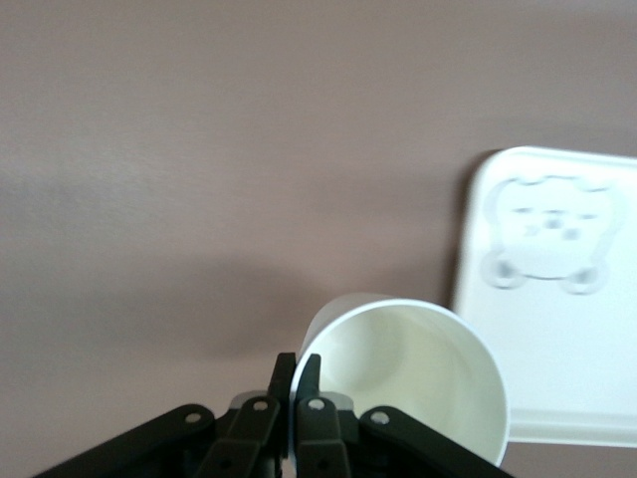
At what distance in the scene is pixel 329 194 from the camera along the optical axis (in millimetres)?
274

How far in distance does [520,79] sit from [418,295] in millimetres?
170

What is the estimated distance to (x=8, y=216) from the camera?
0.26m

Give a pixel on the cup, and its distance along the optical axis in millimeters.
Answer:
(413, 383), 205 millimeters

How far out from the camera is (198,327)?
281 mm

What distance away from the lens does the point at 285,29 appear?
257 millimetres

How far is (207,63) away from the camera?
257mm

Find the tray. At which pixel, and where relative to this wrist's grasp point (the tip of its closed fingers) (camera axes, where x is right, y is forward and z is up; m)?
(557, 300), offset (0.191, 0.129, 0.019)

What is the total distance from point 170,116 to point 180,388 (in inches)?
7.76

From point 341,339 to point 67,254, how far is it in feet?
0.66

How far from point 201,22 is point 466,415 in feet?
0.91

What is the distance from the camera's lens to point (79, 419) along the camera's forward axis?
286 millimetres

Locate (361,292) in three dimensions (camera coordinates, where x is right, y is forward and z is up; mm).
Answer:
(30, 285, -36)

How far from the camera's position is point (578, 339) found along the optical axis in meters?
0.30

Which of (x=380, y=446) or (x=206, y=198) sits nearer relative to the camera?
(x=380, y=446)

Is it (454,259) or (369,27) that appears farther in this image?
(454,259)

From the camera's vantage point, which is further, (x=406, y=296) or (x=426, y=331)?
(x=406, y=296)

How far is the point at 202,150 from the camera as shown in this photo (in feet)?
0.87

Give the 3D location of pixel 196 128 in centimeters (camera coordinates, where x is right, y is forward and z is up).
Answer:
(-8.5, 26.2, 7.8)
